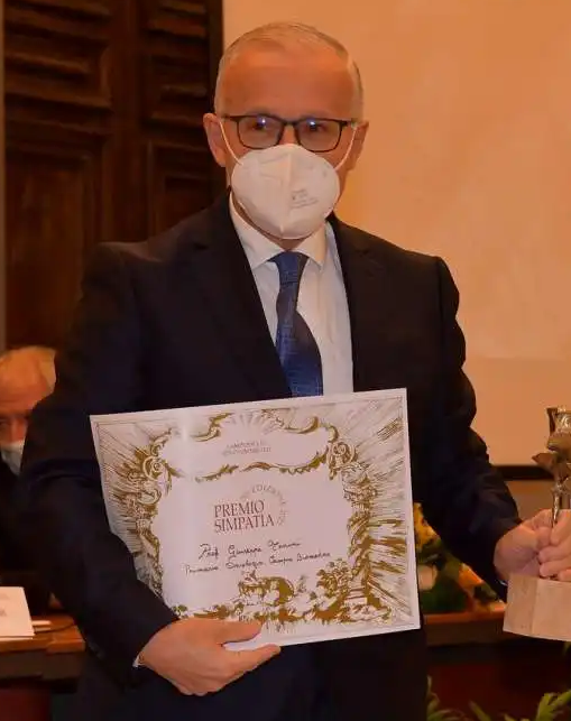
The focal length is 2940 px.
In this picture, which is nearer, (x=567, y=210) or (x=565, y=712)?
(x=565, y=712)

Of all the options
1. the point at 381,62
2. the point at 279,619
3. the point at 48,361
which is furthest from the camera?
the point at 381,62

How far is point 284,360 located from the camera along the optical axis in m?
3.36

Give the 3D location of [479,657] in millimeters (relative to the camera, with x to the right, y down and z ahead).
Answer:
(457, 700, 6931)

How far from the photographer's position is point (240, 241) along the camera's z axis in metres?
3.51

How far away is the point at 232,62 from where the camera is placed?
3503 mm

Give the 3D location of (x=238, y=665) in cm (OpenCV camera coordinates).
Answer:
(-5, 31, 296)

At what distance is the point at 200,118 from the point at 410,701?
7237 millimetres

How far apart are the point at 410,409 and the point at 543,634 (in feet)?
1.07

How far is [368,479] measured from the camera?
3306 millimetres

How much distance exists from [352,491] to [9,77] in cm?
672

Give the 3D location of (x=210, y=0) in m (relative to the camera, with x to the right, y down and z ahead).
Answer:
(-0.25, -1.17, 9.58)

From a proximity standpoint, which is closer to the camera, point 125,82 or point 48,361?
point 48,361

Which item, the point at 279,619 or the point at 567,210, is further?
the point at 567,210

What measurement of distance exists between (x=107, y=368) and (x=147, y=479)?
17cm

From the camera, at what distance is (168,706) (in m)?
3.19

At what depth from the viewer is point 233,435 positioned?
3.17 meters

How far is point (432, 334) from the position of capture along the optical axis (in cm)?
357

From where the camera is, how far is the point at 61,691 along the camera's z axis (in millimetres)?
6085

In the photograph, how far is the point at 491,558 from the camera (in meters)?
3.54

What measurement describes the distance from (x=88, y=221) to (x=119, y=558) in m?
7.19

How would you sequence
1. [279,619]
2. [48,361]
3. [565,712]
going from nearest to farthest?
[279,619] → [565,712] → [48,361]

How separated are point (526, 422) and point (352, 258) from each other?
22.0ft
